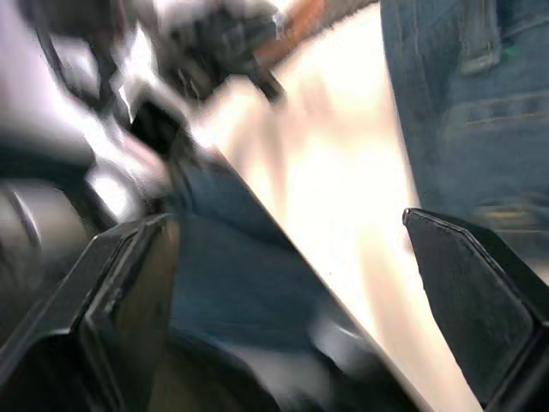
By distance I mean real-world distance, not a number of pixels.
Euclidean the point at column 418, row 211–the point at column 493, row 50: 0.113 meters
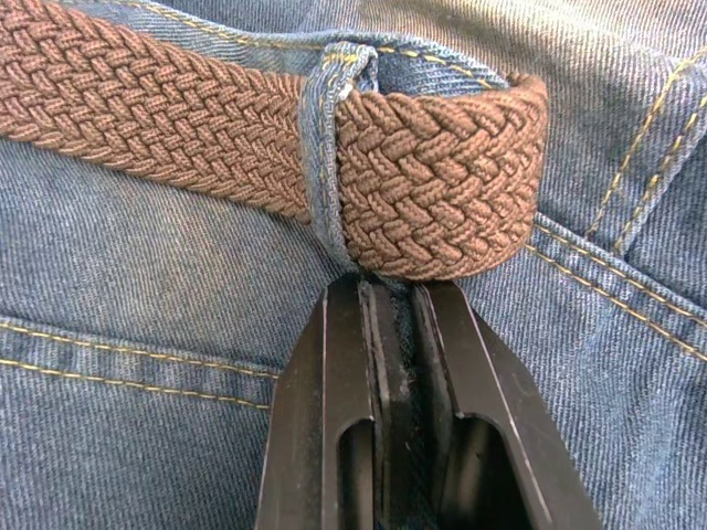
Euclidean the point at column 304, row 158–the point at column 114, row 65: 0.048 meters
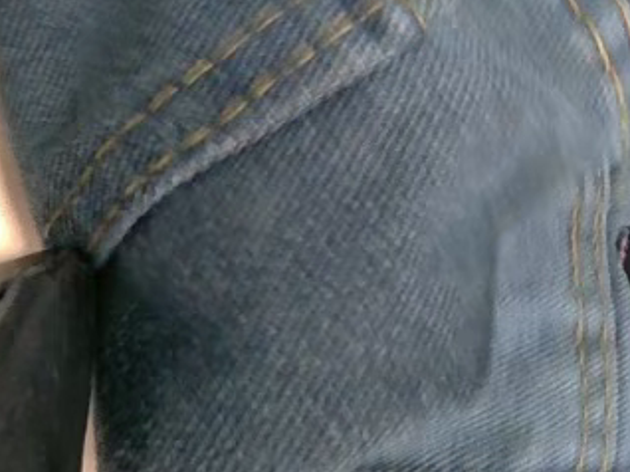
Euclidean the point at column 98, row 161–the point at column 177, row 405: 0.030 meters
